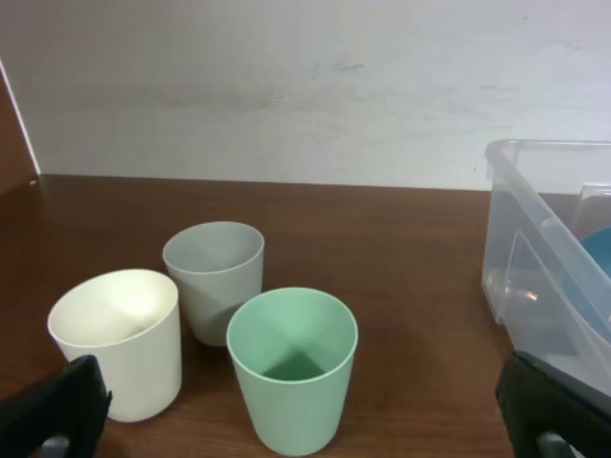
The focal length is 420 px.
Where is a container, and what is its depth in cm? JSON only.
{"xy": [575, 188], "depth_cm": 37.1}
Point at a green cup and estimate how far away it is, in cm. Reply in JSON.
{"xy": [293, 335], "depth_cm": 28.8}
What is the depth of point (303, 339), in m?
0.29
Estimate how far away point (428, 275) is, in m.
0.42
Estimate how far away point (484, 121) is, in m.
0.56
